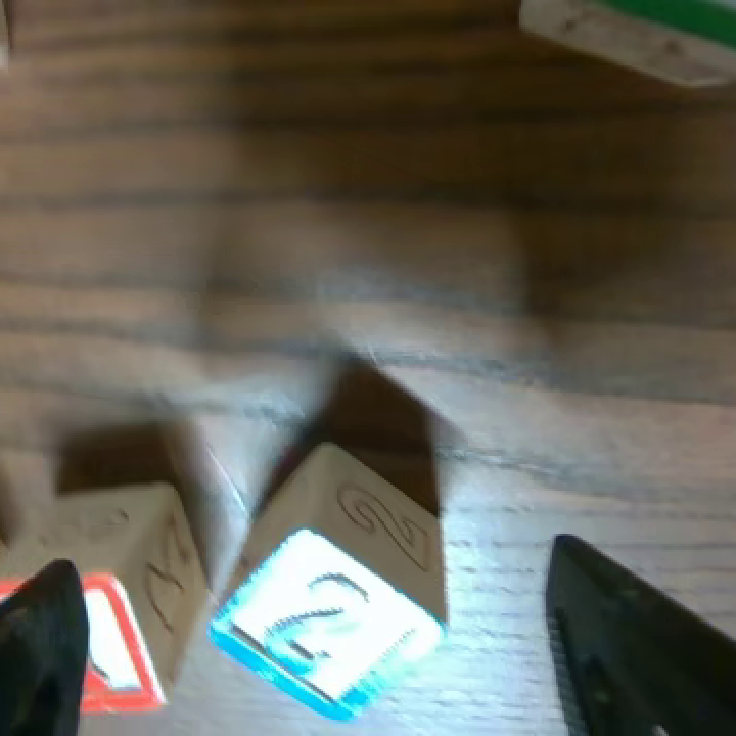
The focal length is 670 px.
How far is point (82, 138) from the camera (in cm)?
11.7
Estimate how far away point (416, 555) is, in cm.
11.5
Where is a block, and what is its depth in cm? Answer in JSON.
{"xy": [330, 620], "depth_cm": 10.7}
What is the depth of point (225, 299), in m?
0.123
